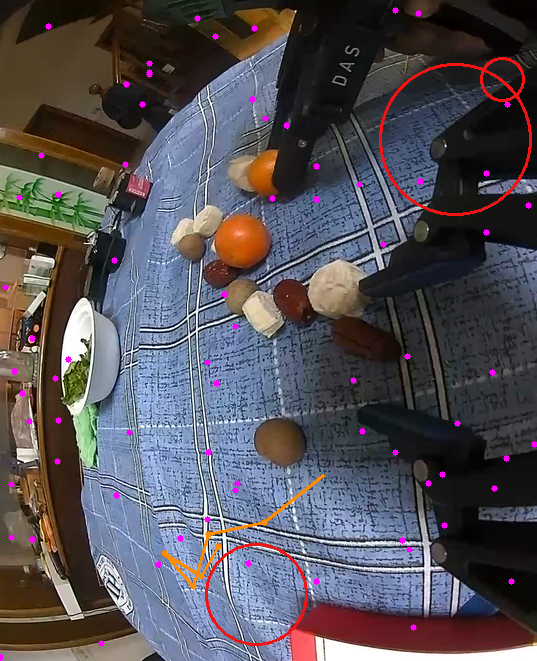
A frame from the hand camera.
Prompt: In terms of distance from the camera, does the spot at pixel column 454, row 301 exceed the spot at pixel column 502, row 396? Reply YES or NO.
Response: YES.

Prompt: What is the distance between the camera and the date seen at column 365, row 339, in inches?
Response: 4.6

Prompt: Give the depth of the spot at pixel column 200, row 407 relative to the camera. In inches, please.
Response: 7.9

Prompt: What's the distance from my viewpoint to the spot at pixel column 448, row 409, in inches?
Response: 3.8

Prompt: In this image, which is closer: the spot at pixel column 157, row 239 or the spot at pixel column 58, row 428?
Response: spot at pixel column 157, row 239

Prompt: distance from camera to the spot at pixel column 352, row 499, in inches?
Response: 4.6

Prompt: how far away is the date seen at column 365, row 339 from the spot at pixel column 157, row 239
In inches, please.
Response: 9.7

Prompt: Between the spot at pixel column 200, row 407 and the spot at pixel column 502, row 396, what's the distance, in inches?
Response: 7.3

